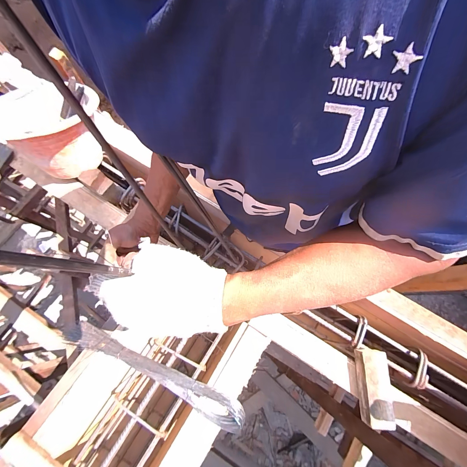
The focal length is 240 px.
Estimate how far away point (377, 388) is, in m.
0.517
